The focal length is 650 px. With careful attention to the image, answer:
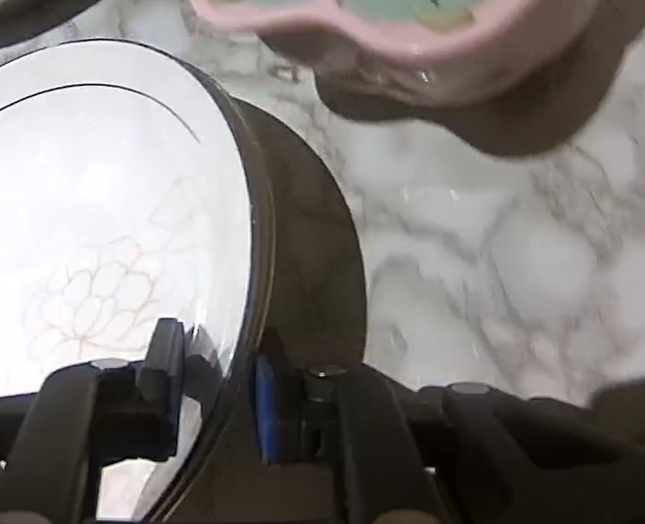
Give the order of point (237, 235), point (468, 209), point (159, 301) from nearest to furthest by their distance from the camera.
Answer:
point (237, 235)
point (159, 301)
point (468, 209)

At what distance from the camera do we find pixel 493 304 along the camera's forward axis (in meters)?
0.177

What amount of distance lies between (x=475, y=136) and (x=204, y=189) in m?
0.092

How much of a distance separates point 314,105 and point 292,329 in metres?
0.080

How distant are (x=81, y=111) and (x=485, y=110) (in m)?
0.127

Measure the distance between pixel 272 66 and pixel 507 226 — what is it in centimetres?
10.9

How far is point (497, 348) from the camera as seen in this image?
6.77 inches

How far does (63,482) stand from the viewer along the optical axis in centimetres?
6.4

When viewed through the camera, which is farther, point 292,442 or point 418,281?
point 418,281

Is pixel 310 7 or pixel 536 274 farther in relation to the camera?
pixel 536 274

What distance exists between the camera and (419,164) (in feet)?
0.664

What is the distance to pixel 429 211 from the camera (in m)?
0.194

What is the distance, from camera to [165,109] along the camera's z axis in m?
0.169

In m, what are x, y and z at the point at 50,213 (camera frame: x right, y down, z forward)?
(-0.084, -0.014, 0.193)

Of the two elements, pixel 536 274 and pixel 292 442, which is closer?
pixel 292 442

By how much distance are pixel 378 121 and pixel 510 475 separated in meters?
0.160

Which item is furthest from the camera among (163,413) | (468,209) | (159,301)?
(468,209)

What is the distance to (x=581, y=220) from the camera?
0.587ft

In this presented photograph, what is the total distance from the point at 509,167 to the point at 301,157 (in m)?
0.068

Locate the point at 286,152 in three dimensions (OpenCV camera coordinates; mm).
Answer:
(-12, -36, 220)

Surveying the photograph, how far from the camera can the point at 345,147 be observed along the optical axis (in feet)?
0.700

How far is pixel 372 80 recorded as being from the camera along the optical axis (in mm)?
185

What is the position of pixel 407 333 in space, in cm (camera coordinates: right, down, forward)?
(2.4, 2.0, 18.1)
